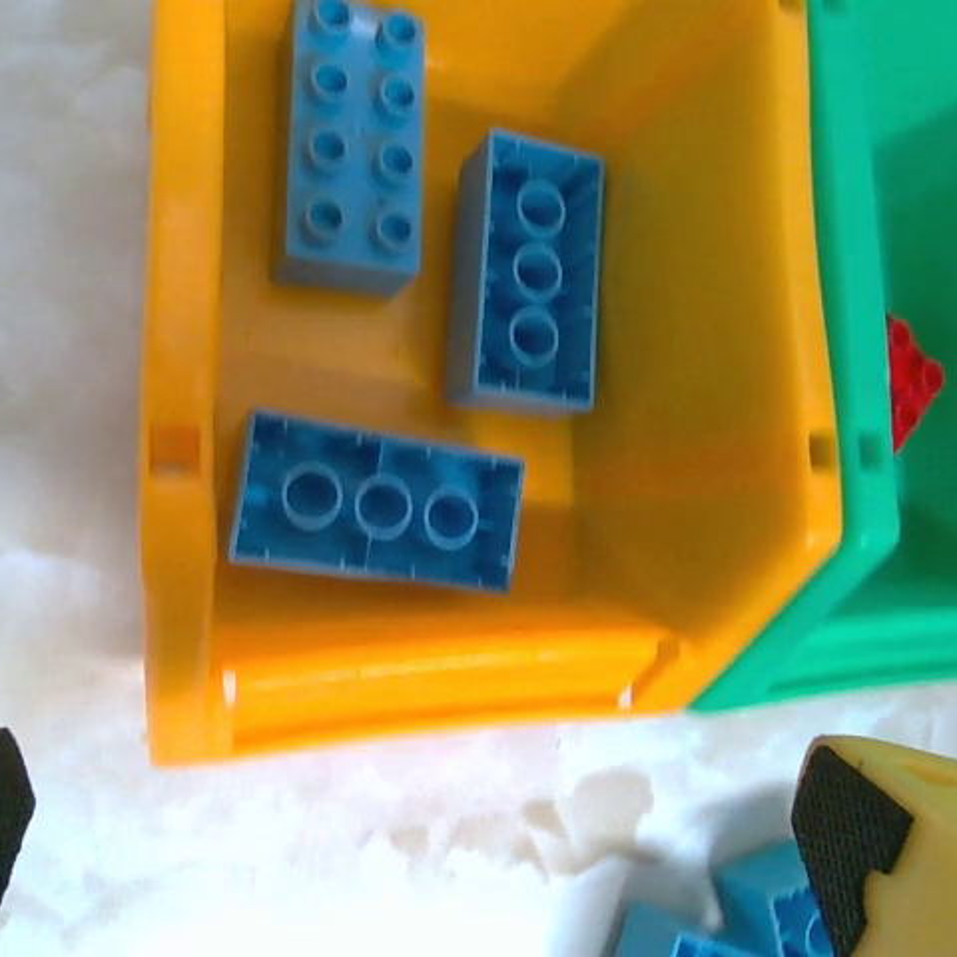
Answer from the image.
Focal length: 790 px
[request] To tow the blue two-by-four brick at [355, 124] farther from the red lego at [918, 377], which way should the robot drag it, right or left?
A. left
B. right
[reply] A.
[request] Would nudging the camera leftward bring the red lego at [918, 377] closer to the middle of the view?
A. no
B. yes
[reply] A.
[request] Turn the image a quarter turn counterclockwise. Which of the red lego at [918, 377] or the blue two-by-four brick at [355, 124] would then be further left?
A. the blue two-by-four brick
B. the red lego
[reply] A.
